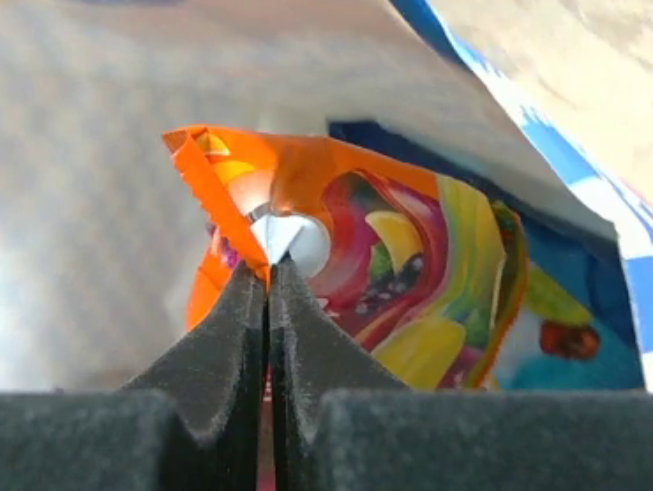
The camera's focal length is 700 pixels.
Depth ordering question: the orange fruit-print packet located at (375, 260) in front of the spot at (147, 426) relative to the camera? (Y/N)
N

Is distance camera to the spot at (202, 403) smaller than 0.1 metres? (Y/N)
Y

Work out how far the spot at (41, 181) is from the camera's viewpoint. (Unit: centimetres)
It's roughly 25.5 centimetres from the lens.

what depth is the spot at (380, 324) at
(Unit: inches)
6.7 inches, roughly.

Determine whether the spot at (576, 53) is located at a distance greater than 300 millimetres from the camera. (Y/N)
Y

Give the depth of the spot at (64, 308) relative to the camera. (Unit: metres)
0.289 metres from the camera.

